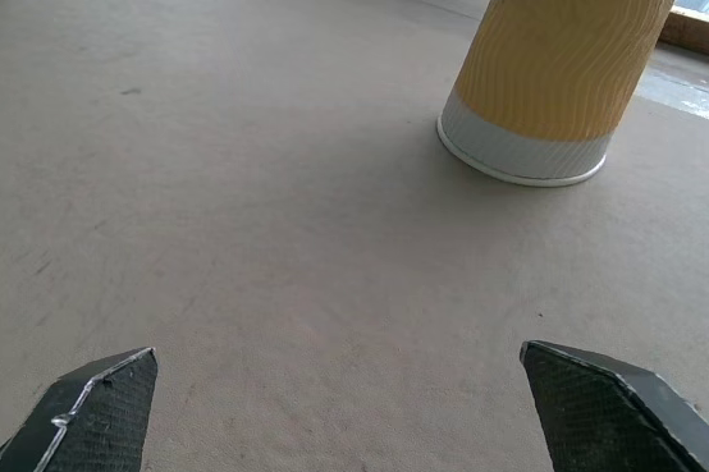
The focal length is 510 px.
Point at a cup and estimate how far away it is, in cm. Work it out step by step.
Pixel: (543, 88)
Edge pixels: (472, 40), (626, 107)
Size in pixels = √((626 − 472)² + (107 − 40)²) = 168 px
True size ≈ 6.7 cm
Distance from the camera = focal length × true size / size in pixels = 510 × 6.7 / 168 = 20.3 cm
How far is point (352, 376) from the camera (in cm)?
14.1
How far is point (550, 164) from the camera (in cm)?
20.5
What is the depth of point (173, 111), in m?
0.227
